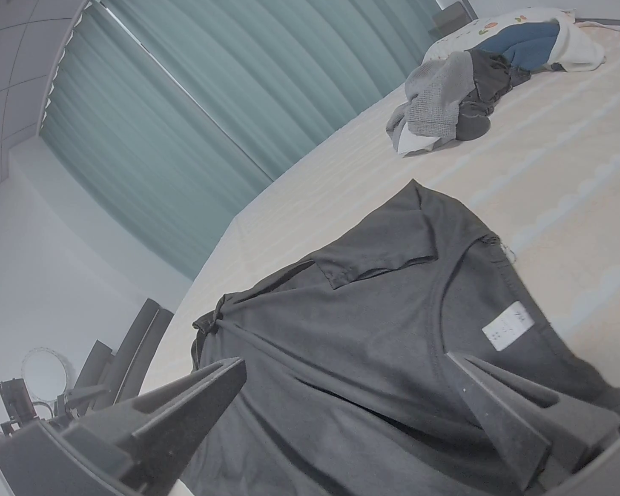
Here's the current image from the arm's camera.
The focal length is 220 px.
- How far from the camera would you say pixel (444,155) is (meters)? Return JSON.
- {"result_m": 0.279}
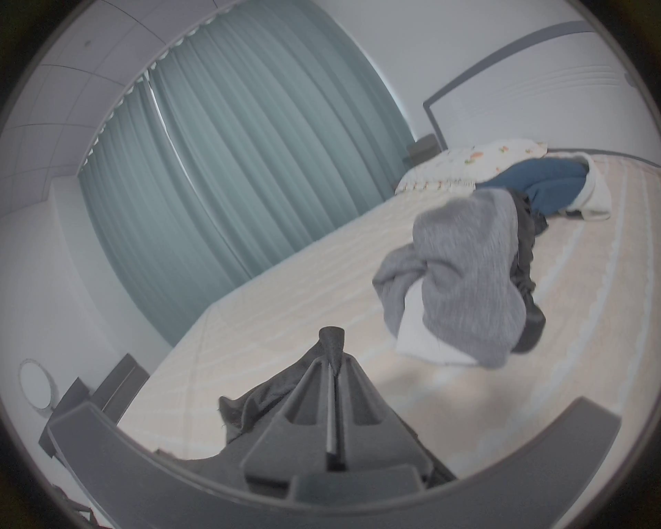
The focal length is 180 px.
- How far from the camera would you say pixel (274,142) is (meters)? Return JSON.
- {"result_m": 1.081}
